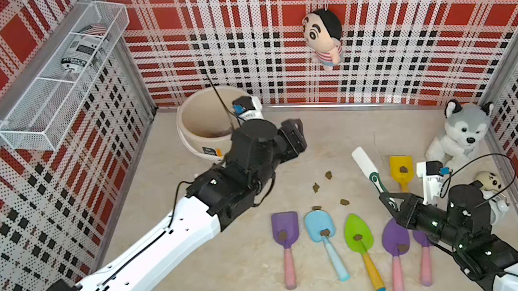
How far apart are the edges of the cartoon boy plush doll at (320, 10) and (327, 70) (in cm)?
17.0
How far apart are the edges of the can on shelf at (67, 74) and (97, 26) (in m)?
0.143
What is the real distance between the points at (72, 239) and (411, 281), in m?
0.835
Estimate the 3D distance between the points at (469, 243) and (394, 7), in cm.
68.0
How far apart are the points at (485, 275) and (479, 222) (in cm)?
8.4
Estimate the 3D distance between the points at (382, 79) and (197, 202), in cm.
88.0
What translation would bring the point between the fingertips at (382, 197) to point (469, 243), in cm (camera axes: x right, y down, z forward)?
11.1, 5.0, -17.7
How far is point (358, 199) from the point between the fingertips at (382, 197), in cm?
21.9
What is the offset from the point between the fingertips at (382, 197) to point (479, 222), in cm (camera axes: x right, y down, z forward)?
12.1, 1.2, -19.2
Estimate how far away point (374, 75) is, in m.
1.210
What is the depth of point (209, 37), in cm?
106.6
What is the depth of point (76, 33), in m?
0.814
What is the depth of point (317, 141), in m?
1.147
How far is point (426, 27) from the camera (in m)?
1.050
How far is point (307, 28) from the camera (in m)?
0.950
